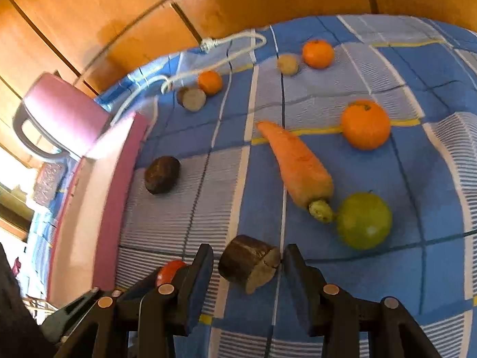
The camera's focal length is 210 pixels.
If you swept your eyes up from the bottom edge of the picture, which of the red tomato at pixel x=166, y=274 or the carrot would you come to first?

the red tomato

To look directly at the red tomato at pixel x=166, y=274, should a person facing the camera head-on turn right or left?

right

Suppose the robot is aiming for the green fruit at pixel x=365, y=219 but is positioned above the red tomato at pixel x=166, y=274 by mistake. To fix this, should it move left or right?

right

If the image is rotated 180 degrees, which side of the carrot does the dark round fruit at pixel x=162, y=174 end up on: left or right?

right

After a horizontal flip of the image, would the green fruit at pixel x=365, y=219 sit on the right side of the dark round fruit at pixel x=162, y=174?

no

